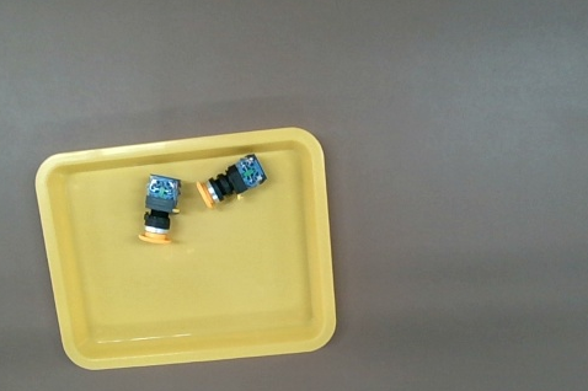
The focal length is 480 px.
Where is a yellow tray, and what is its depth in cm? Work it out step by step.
Position in the image: (239, 287)
Opposite edges: (50, 264), (329, 236)
Apparent span = sqrt((329 - 50)**2 + (264 - 236)**2) = 280 px
Physical span ~ 33.1 cm
Distance = focal length * physical span / apparent span = 480 * 33.1 / 280 = 56.7 cm
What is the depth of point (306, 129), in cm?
55.6
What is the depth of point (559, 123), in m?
0.544
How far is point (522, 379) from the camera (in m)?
0.595
